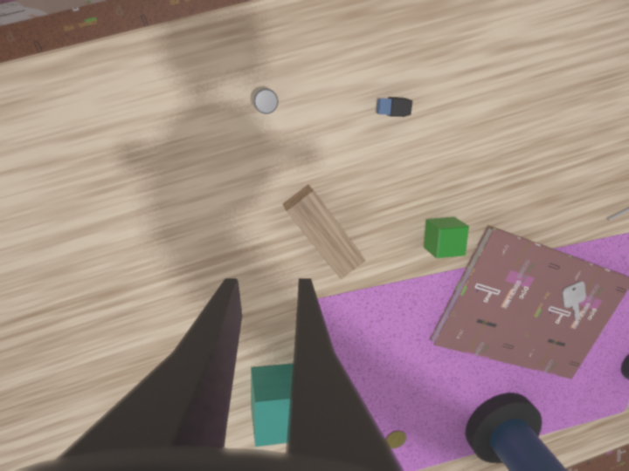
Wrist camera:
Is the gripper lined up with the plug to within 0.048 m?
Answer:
No.
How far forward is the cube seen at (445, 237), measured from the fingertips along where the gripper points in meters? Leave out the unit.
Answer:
0.256
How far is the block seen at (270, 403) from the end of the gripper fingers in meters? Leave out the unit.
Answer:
0.325
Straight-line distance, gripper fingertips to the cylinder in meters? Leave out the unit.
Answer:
0.248
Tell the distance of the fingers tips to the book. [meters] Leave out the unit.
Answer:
0.441
